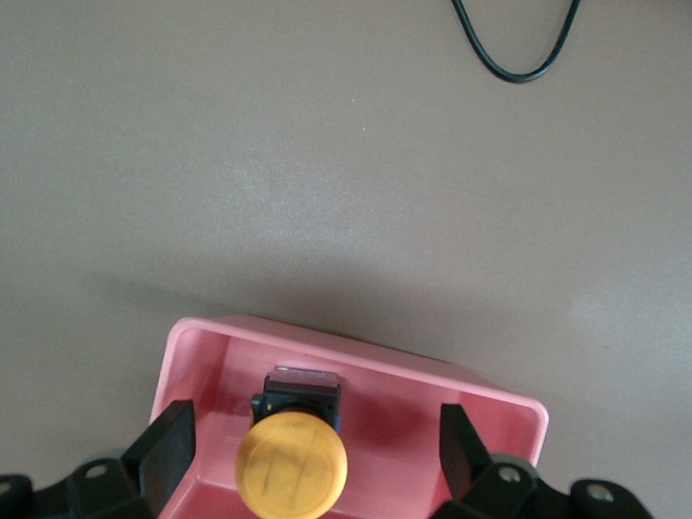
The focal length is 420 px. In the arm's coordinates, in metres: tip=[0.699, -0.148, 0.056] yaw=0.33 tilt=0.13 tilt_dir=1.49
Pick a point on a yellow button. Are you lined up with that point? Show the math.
Yellow button: pixel (292, 465)
Going straight down, the gripper lands at: (321, 413)
Error right in the image ≈ -0.009 m
Error up in the image ≈ -0.008 m
Image right, in the arm's axes = (cos(yaw), sin(yaw)) = (cos(0.33), sin(0.33)) = (0.946, 0.324)
Image up, in the arm's axes = (-sin(yaw), cos(yaw)) = (-0.324, 0.946)
Move = error right * image right + error up * image up = -0.009 * (0.946, 0.324) + (-0.008) * (-0.324, 0.946) = (-0.006, -0.010) m
Target = tip + move = (0.699, -0.148) + (-0.006, -0.010) = (0.693, -0.158) m
Length of the move = sqrt((-0.006)^2 + (-0.010)^2) = 0.012 m
Lined up (within 0.02 m)? 0.012 < 0.02, so yes
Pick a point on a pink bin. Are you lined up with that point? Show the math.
Pink bin: pixel (217, 361)
Going straight down, the gripper lands at: (321, 413)
Error right in the image ≈ -0.052 m
Error up in the image ≈ 0.011 m
Image right, in the arm's axes = (cos(yaw), sin(yaw)) = (cos(0.33), sin(0.33)) = (0.946, 0.324)
Image up, in the arm's axes = (-sin(yaw), cos(yaw)) = (-0.324, 0.946)
Move = error right * image right + error up * image up = -0.052 * (0.946, 0.324) + 0.011 * (-0.324, 0.946) = (-0.053, -0.006) m
Target = tip + move = (0.699, -0.148) + (-0.053, -0.006) = (0.646, -0.154) m
Length of the move = sqrt((-0.053)^2 + (-0.006)^2) = 0.053 m
Lined up (within 0.02 m)? 0.053 >= 0.02, so no
